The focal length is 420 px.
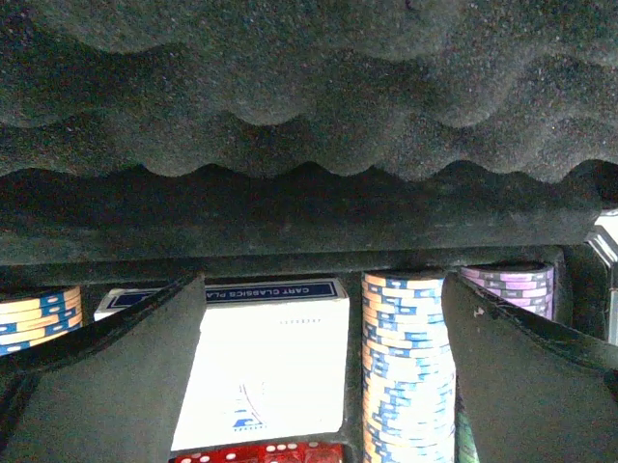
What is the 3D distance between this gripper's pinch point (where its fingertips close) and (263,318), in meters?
0.030

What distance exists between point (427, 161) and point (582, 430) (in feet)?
0.295

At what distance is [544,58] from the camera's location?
100 mm

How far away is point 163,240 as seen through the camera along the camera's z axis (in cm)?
13.4

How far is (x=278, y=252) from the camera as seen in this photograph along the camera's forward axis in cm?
14.4

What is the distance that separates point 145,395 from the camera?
0.326 feet

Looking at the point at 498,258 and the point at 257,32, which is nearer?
the point at 257,32

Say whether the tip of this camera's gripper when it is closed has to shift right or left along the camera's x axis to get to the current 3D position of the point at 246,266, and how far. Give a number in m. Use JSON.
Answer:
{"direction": "left", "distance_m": 0.028}

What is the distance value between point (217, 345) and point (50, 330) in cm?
5.7

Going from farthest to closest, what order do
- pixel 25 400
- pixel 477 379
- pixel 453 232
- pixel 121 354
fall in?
pixel 453 232
pixel 477 379
pixel 121 354
pixel 25 400

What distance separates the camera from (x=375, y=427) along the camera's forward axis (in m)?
0.170

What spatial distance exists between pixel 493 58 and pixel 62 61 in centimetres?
9.1

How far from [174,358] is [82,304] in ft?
0.204

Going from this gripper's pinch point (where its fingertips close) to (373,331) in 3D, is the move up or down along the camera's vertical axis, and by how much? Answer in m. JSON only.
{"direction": "down", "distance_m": 0.021}

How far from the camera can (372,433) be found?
0.171 meters

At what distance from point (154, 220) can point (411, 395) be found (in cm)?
11.5

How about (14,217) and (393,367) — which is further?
(393,367)

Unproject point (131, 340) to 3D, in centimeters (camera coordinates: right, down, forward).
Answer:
(-3.9, 2.4, 9.3)

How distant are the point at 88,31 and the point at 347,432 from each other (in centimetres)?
17.2

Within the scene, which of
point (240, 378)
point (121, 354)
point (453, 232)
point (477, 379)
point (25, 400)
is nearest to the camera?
point (25, 400)

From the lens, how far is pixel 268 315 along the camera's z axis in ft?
0.528

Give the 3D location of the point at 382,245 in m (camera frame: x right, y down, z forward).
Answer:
(0.027, 0.005, 0.148)

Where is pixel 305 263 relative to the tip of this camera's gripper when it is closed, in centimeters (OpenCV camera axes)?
(-0.6, -0.7, 0.6)

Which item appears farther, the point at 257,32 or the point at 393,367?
the point at 393,367

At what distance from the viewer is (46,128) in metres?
0.104

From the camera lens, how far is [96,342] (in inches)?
3.46

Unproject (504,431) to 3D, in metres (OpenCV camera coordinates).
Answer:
(0.046, 0.047, 0.094)
